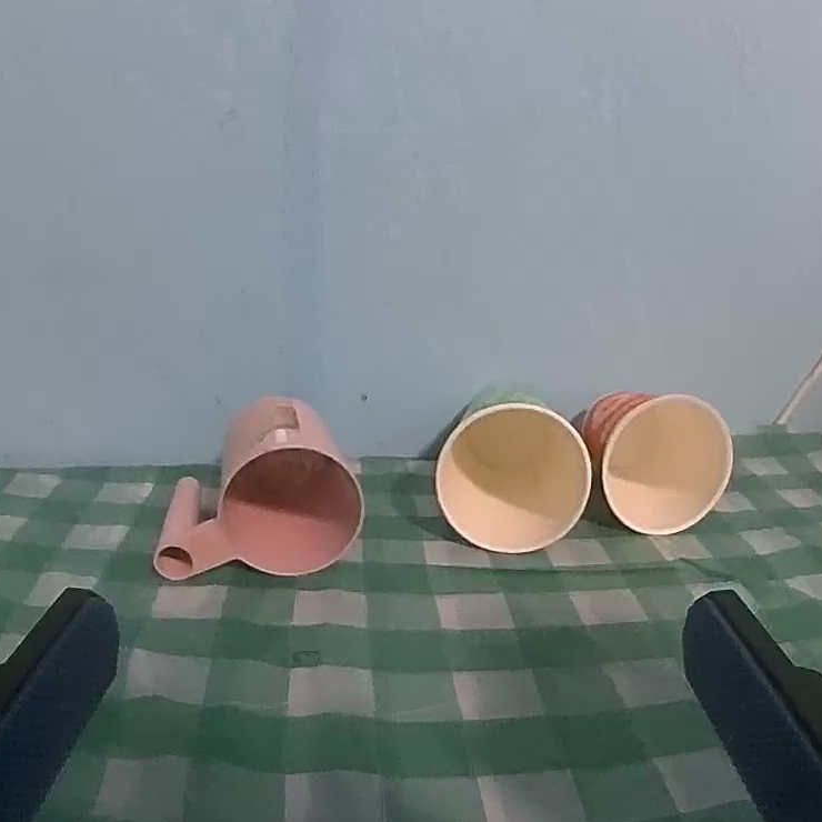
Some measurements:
1. Copying the photo's arrangement of the green paper cup at pixel (514, 469) and the pink cup at pixel (292, 499) onto a shelf, which side would the pink cup at pixel (292, 499) occupy, right or left?
left
2. Counting objects from the left edge of the photo, would the pink cup at pixel (292, 499) be counted before the green paper cup at pixel (514, 469)?
yes
